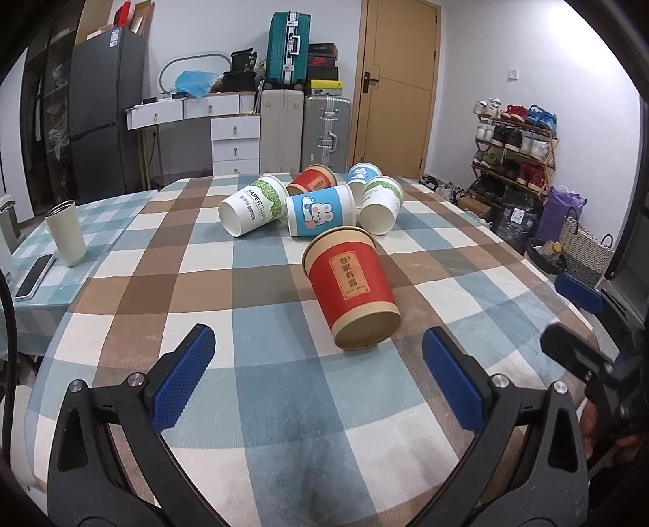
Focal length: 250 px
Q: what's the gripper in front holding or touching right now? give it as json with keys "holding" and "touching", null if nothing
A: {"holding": null, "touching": null}
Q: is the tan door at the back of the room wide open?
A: no, it's shut
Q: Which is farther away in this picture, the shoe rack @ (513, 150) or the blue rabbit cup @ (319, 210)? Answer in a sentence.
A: Between the shoe rack @ (513, 150) and the blue rabbit cup @ (319, 210), the one lying at greater depth is the shoe rack.
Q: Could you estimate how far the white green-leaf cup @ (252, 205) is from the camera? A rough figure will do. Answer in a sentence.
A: From the lens, the white green-leaf cup @ (252, 205) is about 36 centimeters away.
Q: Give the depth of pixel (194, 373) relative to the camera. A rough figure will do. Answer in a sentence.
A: Seen from the camera, pixel (194, 373) lies at a depth of 8 centimeters.
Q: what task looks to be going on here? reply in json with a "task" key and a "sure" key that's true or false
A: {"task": "picking up or sorting the paper cups on the table", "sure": false}
